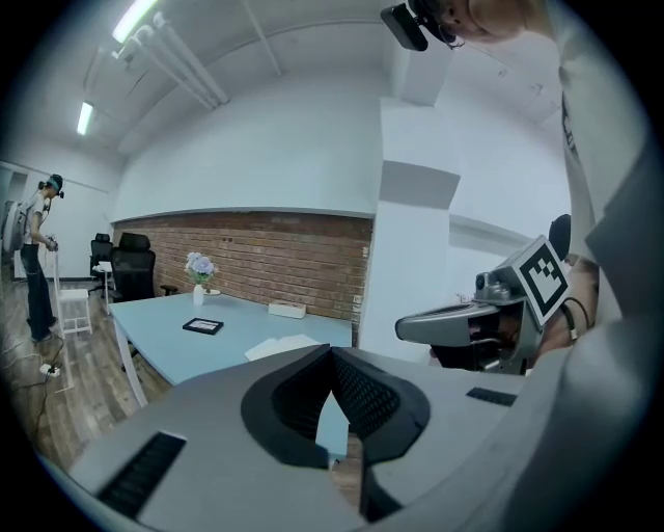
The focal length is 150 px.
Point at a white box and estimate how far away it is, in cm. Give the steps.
Pixel: (286, 309)
Endpoints: (267, 308), (305, 312)
Size in pixels = sqrt((305 - 267)**2 + (312 - 308)**2) = 38 px
Actual size ~ 23.1 cm
Distance from the camera = focal length * actual size / size in pixels = 150 * 23.1 / 38 = 91.2 cm
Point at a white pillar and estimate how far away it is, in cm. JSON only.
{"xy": [406, 271], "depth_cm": 74.3}
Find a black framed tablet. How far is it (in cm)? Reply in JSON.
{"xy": [202, 324], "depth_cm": 54.8}
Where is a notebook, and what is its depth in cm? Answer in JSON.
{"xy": [282, 346], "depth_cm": 54.5}
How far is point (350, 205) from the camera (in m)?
0.839
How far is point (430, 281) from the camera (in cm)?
72.5
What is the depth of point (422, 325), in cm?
13.9
